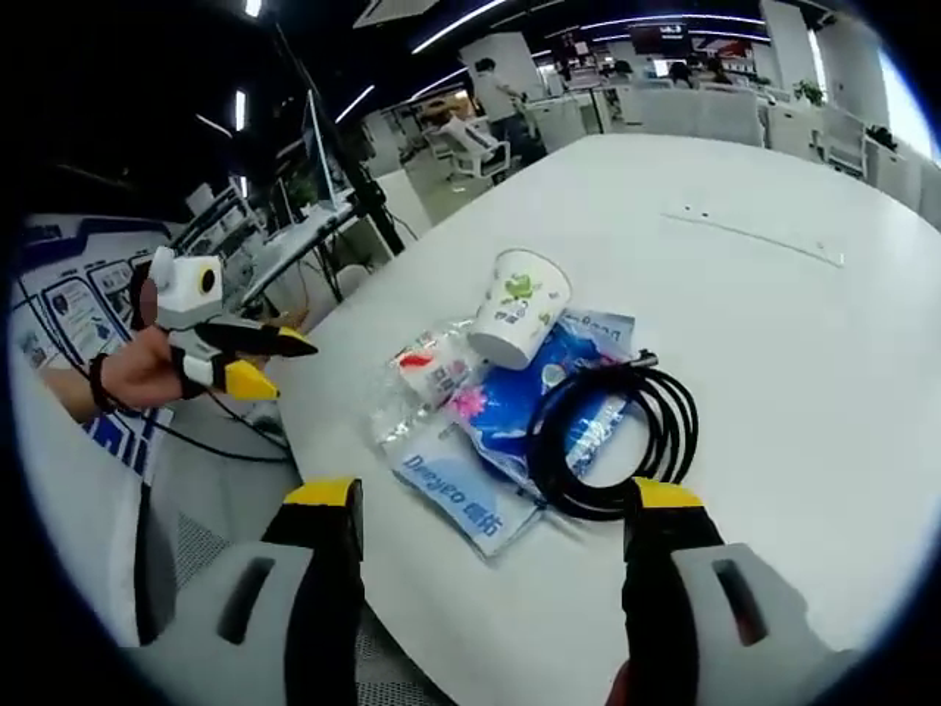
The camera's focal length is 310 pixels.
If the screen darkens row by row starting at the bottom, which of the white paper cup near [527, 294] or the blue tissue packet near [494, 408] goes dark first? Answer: the blue tissue packet
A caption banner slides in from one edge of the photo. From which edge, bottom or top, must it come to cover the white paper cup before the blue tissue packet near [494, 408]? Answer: top
